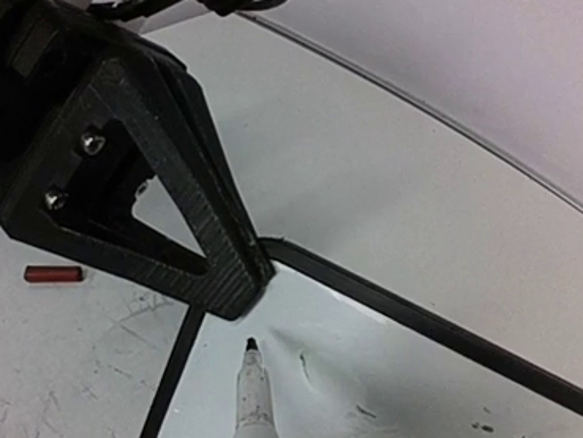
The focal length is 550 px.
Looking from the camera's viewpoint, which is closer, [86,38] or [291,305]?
[86,38]

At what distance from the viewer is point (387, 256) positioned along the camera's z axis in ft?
1.380

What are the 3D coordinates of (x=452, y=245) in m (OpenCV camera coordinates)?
(0.134, 0.021, 0.438)

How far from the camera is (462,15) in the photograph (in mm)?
538

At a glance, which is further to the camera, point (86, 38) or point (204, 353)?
point (204, 353)

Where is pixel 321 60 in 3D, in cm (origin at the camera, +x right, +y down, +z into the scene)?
(3.7, -19.0, 63.5)

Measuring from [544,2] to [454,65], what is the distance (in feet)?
0.443

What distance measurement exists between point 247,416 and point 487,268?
35.8 centimetres

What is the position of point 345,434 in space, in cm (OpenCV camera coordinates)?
(1.6, 6.1, 14.6)

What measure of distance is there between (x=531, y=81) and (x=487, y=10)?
3.38 inches

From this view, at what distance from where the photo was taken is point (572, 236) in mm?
465

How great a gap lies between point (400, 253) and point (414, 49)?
0.292 m

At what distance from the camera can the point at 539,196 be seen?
0.500m

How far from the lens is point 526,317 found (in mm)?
392

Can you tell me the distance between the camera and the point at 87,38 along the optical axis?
13.0 centimetres

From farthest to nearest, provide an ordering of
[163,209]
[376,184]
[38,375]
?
[376,184] > [163,209] > [38,375]

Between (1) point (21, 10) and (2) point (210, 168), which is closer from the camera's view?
(1) point (21, 10)

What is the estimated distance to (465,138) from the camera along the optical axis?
55.3cm

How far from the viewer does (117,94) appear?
13.7 cm

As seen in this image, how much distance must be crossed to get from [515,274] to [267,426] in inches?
14.55

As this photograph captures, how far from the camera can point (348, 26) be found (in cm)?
65.4

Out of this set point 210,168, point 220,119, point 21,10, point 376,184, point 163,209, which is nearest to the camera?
point 21,10

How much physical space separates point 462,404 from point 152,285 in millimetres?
92
